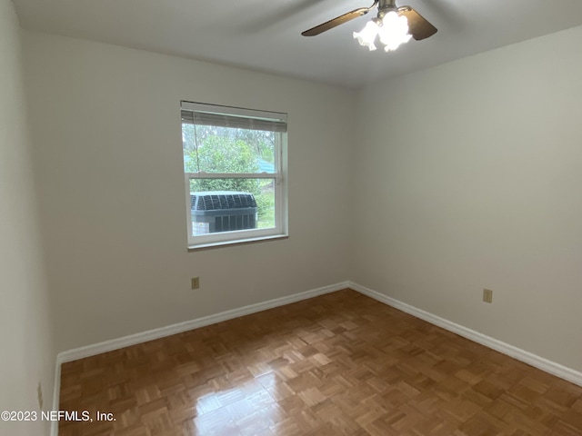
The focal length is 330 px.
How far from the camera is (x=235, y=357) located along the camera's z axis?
2428 mm

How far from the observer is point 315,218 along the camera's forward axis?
3.46 meters

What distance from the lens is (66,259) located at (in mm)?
2285

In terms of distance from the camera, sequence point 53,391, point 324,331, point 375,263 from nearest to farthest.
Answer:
1. point 53,391
2. point 324,331
3. point 375,263

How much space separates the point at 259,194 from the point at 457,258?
1.84 metres

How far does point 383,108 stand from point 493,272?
5.87 feet

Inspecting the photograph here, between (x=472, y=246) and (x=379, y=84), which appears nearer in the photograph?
(x=472, y=246)

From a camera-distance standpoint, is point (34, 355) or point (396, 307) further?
point (396, 307)

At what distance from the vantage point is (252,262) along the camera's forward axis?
3.10 metres

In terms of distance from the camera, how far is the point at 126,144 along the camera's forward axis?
7.90 feet

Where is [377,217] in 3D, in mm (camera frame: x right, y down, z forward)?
(905, -5, 3432)

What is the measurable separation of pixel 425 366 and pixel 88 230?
2559 millimetres

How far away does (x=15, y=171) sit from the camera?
1.42 m

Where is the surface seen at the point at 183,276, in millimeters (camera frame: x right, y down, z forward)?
(-903, 492, 2760)

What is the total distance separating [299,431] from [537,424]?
129cm

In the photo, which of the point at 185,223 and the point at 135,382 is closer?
the point at 135,382

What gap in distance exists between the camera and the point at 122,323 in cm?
254

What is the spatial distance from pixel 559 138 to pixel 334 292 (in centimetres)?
241

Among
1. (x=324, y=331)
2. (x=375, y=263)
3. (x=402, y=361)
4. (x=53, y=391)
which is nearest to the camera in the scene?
(x=53, y=391)

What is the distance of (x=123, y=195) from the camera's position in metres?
2.43

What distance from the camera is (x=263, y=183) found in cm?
320

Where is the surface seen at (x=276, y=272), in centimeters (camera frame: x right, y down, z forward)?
(-14, 55, 327)

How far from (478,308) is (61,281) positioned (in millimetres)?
3119
